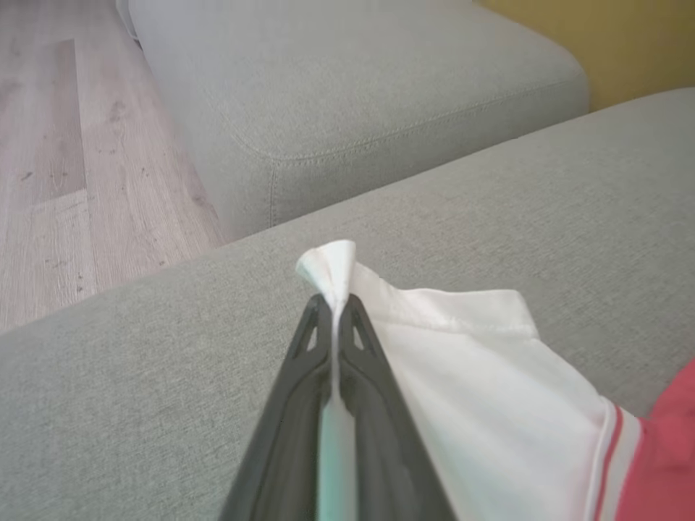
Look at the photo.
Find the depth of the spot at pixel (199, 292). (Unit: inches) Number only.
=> 8.5
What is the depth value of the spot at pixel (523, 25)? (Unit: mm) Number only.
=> 632
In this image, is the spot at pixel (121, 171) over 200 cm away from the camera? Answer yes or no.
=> no
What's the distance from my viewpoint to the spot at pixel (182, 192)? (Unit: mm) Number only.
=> 834
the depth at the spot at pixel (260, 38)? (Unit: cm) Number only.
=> 50.2
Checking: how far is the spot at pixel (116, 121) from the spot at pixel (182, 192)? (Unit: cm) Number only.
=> 45.7
